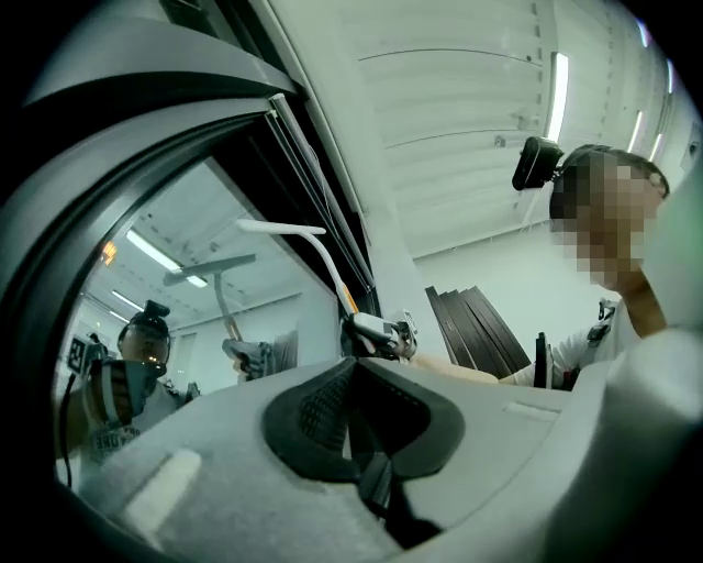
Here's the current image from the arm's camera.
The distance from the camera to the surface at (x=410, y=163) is 130 cm.
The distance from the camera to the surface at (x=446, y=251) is 170 cm.
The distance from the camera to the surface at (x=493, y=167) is 128 cm.
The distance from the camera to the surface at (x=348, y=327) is 24 cm.
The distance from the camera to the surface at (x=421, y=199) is 162 cm.
